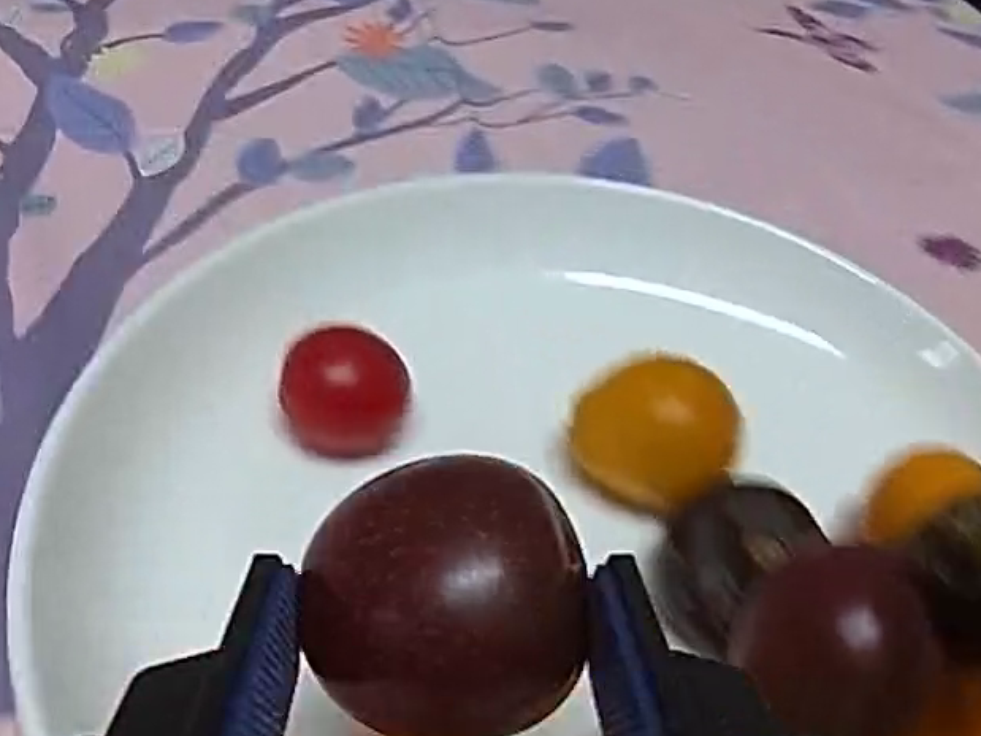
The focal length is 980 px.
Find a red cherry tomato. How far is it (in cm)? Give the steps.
Position in the image: (343, 384)
Edge pixels: (344, 325), (344, 457)
Span in the image = 457 − 325 = 132 px
Physical span ≈ 3.1 cm
Depth = focal length × physical span / span in the image = 980 × 3.1 / 132 = 23.0 cm
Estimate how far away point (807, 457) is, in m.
0.25
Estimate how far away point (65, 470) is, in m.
0.19
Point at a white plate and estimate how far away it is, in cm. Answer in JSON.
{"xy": [511, 284], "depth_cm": 27.7}
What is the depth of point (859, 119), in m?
0.43
